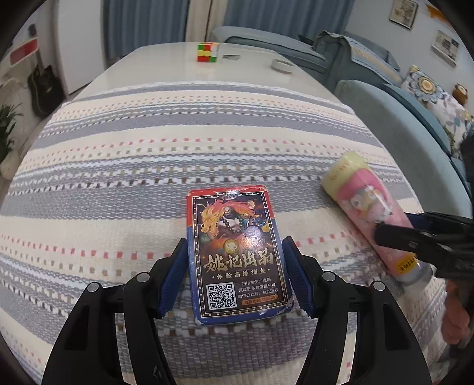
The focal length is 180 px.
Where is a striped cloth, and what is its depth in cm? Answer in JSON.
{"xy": [148, 154], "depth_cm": 17.1}
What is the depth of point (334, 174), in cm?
15.2
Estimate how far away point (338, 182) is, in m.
0.149
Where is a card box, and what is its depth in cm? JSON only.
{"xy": [237, 255], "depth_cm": 10.3}
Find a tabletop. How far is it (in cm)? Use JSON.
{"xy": [166, 59], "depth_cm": 40.3}
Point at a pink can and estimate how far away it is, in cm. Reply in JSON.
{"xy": [373, 213], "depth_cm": 12.7}
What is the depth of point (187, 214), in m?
0.115
